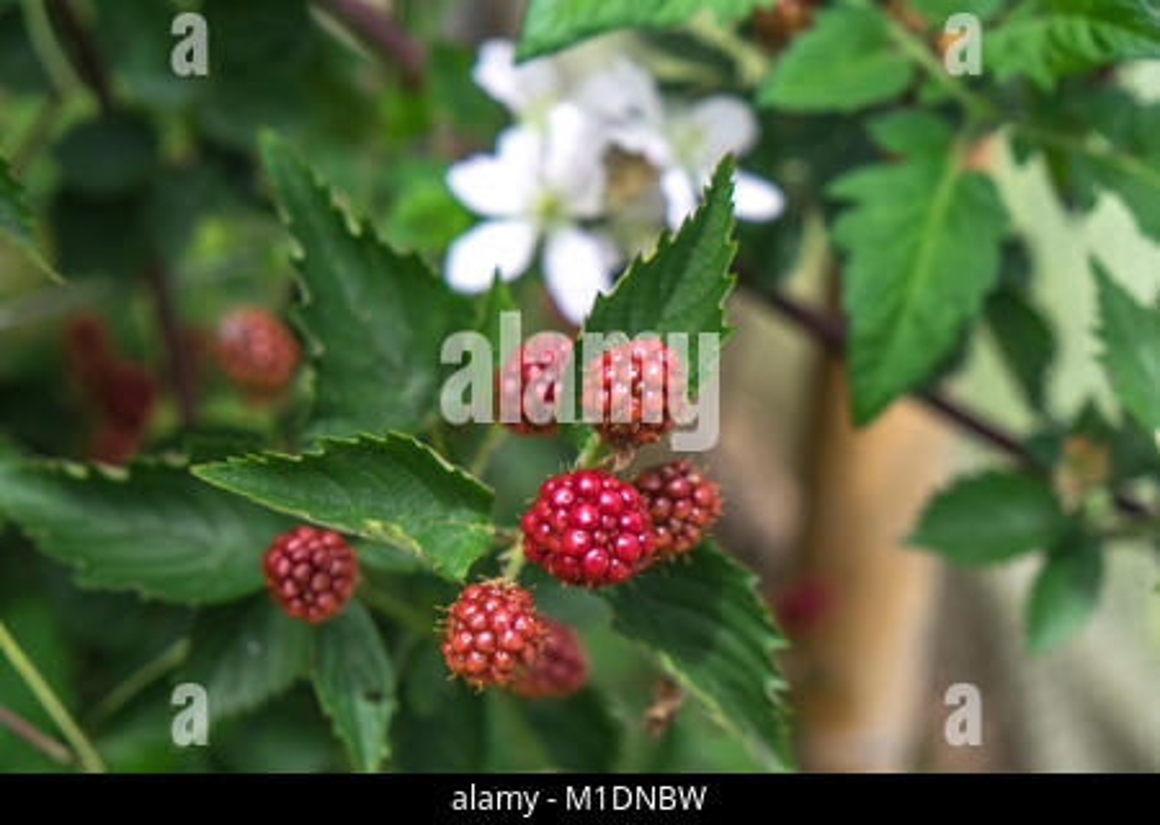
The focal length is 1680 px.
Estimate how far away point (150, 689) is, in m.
0.289
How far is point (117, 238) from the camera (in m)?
0.358
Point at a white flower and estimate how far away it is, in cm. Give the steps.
Pixel: (537, 210)
Endpoints: (552, 106), (560, 310)
Apparent size = √((560 − 552)² + (310 − 106)²) = 204 px
True size ≈ 3.7 cm
Distance from the camera = focal length × true size / apparent size = 1680 × 3.7 / 204 = 30.5 cm
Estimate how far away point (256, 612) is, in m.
0.272
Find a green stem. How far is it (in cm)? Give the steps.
Pixel: (137, 681)
Endpoints: (88, 723), (186, 643)
Apparent size = √((186 − 88)² + (723 − 643)²) = 127 px
True size ≈ 2.2 cm
Distance from the camera = focal length × true size / apparent size = 1680 × 2.2 / 127 = 29.1 cm
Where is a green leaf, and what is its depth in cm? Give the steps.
Pixel: (913, 256)
Endpoints: (867, 421), (934, 117)
Apparent size = √((934 − 867)² + (421 − 117)²) = 311 px
True size ≈ 5.4 cm
Distance from the camera = focal length × true size / apparent size = 1680 × 5.4 / 311 = 29.2 cm
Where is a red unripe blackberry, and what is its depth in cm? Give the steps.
Pixel: (589, 529)
Endpoints: (524, 516), (650, 540)
Apparent size = √((650 − 524)² + (540 − 516)²) = 128 px
True size ≈ 1.7 cm
Distance from the camera = focal length × true size / apparent size = 1680 × 1.7 / 128 = 22.3 cm
